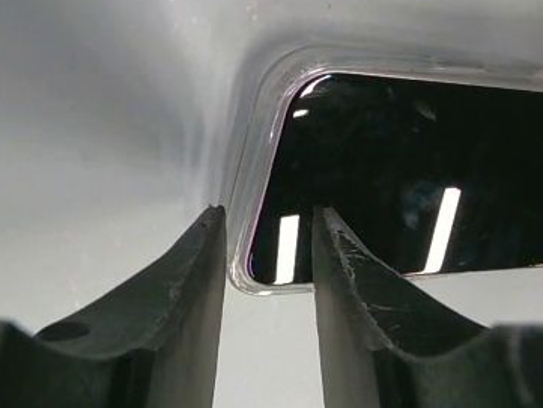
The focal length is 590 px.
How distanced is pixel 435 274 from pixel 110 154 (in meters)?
0.117

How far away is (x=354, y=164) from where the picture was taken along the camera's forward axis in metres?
0.159

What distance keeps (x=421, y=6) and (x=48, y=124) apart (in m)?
0.101

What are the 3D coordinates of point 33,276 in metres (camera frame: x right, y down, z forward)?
(-0.062, 0.018, 0.153)

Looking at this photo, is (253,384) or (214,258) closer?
(214,258)

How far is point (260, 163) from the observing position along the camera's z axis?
5.84 inches

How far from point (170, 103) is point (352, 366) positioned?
82 millimetres

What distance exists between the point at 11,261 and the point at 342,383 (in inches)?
3.67

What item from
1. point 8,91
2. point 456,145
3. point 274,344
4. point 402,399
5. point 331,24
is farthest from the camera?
point 274,344

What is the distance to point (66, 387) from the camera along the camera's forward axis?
0.047m

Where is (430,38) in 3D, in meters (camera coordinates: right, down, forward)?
(0.045, -0.047, 0.161)

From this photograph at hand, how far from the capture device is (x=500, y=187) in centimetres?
18.8

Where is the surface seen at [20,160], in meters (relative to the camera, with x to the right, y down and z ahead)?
(-0.058, -0.010, 0.135)

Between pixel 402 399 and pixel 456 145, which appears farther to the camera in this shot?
pixel 456 145

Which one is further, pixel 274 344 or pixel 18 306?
pixel 274 344

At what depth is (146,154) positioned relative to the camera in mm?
147

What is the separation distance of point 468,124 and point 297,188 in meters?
0.055

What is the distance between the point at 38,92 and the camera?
5.02 inches

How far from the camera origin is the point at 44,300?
15.9 cm

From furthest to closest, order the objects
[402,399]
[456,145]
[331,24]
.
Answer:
[456,145] → [331,24] → [402,399]

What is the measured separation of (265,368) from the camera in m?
0.211

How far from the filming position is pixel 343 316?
93 mm
